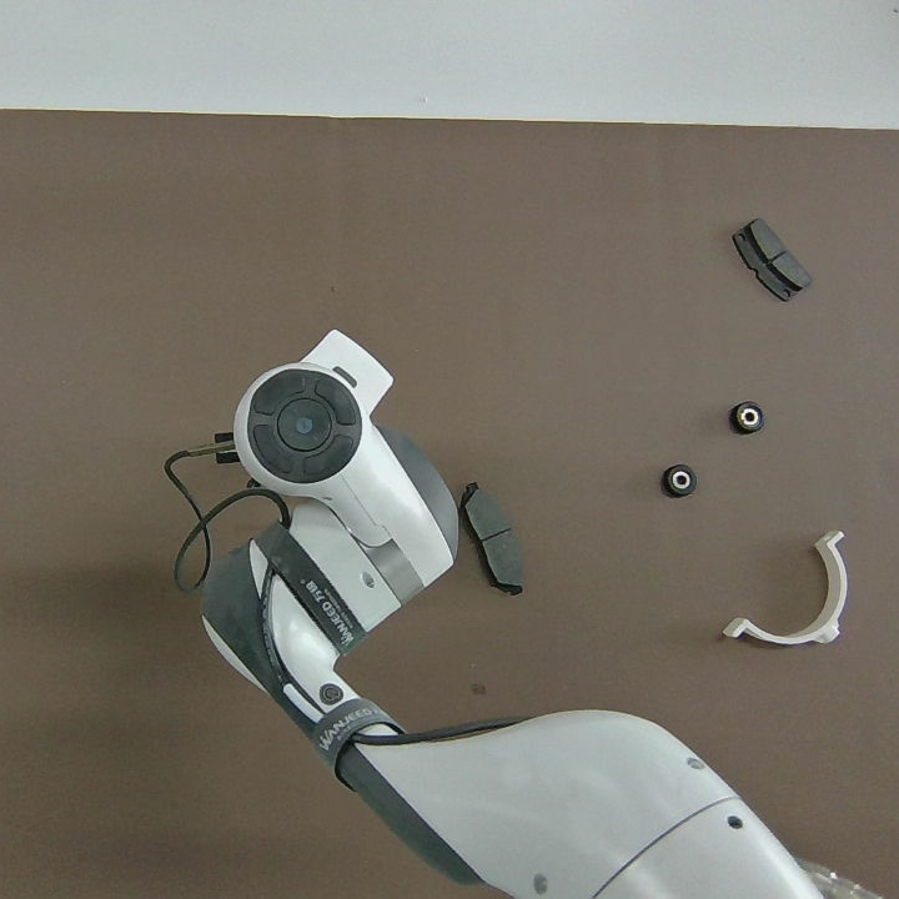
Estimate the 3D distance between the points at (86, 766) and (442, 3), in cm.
89.6
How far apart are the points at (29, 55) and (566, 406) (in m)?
0.69
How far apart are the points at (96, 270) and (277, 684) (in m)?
0.55
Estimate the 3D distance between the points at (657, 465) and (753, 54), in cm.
48.0
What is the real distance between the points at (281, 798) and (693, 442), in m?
0.55
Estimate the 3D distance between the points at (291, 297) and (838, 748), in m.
0.71
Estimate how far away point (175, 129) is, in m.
0.93
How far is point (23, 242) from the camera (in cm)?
90.0
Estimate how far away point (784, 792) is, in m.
0.84
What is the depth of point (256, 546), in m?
0.56
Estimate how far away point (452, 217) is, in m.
0.92
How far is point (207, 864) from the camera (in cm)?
82.5
